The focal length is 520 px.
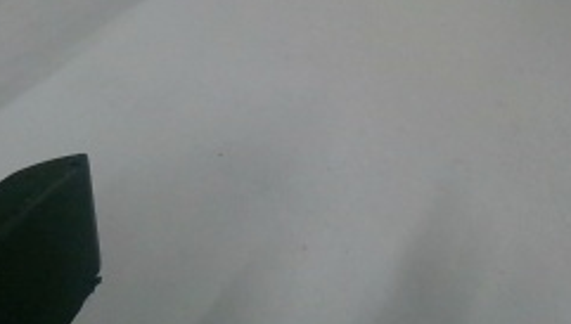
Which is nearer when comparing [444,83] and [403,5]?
[444,83]

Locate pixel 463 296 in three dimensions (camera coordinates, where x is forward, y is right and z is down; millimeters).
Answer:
(142, 49, 37)

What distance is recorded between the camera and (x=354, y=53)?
0.196 m

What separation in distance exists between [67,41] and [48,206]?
0.129 meters

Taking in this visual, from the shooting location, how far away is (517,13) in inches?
8.88

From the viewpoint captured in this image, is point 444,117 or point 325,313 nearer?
point 325,313

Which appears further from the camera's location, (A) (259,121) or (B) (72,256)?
(A) (259,121)

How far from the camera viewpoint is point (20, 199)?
0.070 metres

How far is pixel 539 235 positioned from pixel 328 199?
0.216ft

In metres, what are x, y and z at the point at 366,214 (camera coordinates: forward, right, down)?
(0.154, 0.024, 0.015)

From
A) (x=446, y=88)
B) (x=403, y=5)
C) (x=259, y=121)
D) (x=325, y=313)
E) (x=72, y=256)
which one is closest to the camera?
(x=72, y=256)

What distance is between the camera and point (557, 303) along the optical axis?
14.4 cm

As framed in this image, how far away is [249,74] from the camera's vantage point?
7.20 inches

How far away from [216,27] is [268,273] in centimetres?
10.2

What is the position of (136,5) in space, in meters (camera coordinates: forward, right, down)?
(0.198, -0.058, -0.061)

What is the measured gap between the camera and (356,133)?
0.173m

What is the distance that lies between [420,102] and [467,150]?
25mm

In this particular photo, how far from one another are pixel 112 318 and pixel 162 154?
0.166ft

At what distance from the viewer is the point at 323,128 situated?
17.2cm

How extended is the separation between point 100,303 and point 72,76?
8.1 cm

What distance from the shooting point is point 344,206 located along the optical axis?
155 mm

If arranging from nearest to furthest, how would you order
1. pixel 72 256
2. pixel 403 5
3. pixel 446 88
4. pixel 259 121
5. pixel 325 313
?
pixel 72 256 < pixel 325 313 < pixel 259 121 < pixel 446 88 < pixel 403 5

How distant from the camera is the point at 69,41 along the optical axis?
183mm
